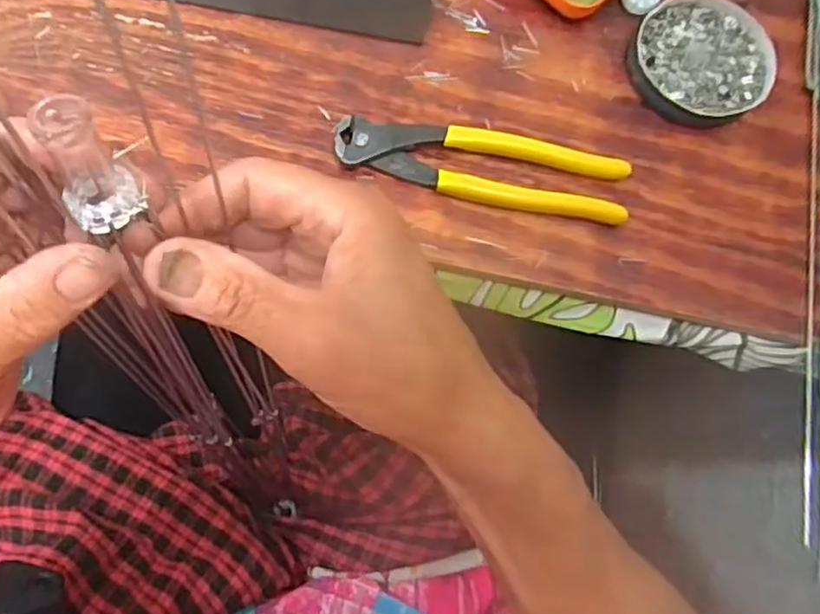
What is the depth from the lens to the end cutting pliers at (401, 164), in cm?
39.6
